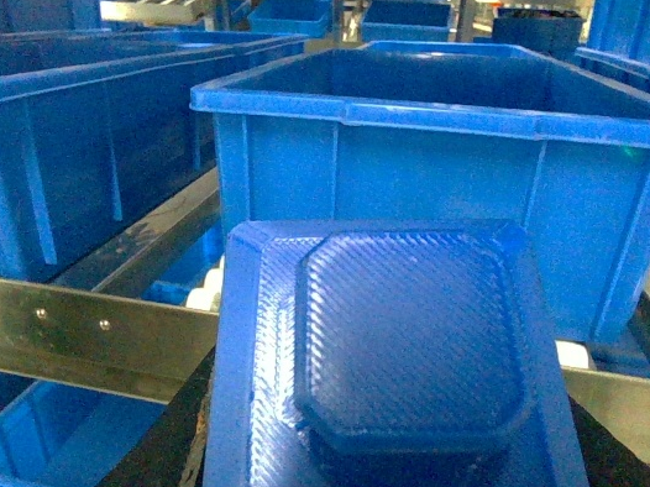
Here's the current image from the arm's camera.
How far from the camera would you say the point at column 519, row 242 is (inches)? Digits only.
2.7

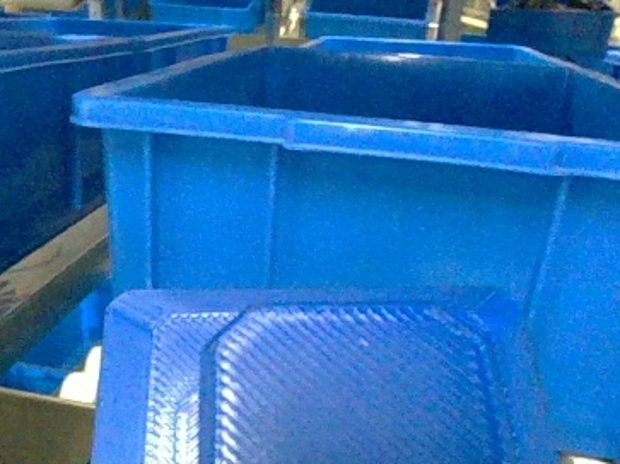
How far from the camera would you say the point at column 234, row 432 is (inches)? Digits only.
2.4

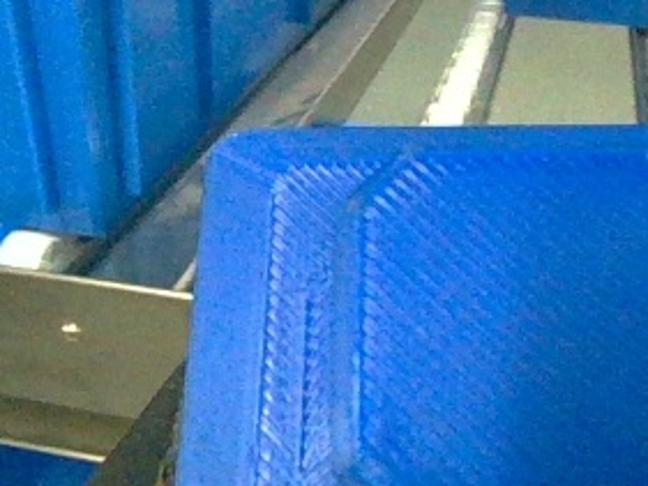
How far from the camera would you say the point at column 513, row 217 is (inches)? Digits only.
2.6

